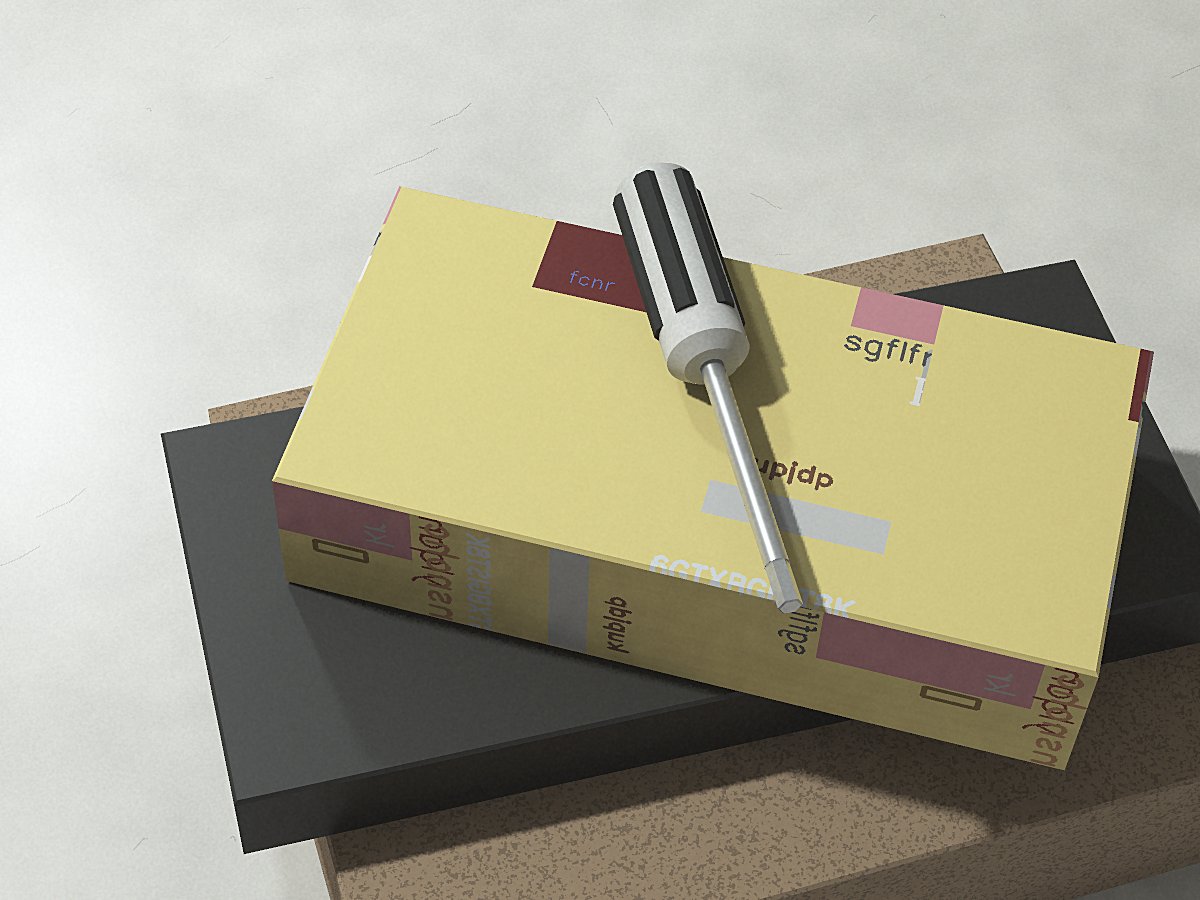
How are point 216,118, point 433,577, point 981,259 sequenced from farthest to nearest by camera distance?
point 216,118 > point 981,259 > point 433,577

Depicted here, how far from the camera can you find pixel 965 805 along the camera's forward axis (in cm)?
53.4

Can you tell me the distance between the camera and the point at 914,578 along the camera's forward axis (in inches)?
19.44

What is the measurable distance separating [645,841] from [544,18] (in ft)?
1.005

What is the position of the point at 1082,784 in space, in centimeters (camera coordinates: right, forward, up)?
(10.6, 53.7, -7.3)

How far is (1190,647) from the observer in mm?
559

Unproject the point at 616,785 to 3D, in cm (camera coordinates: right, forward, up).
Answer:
(0.4, 53.4, -7.3)

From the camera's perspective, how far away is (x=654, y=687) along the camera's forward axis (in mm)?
522

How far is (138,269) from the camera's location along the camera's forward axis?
2.230ft

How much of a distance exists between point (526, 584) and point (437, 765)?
42 mm

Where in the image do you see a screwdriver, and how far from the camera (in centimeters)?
[699, 327], 50.8 centimeters

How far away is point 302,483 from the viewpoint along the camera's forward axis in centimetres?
50.4

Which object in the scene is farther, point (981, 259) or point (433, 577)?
point (981, 259)

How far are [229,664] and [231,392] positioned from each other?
0.147m

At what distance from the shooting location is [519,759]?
52.0 centimetres

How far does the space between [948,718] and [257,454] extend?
0.167 meters

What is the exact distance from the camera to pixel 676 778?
0.536 m

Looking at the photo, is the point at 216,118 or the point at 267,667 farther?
the point at 216,118
